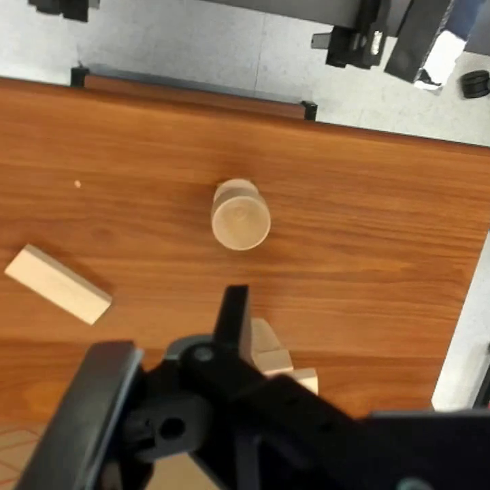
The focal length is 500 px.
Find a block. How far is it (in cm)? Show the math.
Location: (35, 269)
Edges: (15, 257), (103, 312)
Size in pixels = √((103 - 15)² + (312 - 257)²) = 104 px
Actual size ≈ 8.8 cm
Depth = focal length × actual size / size in pixels = 500 × 8.8 / 104 = 42.3 cm
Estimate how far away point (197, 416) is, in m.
0.115
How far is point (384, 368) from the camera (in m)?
0.574
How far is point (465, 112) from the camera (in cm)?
130.0
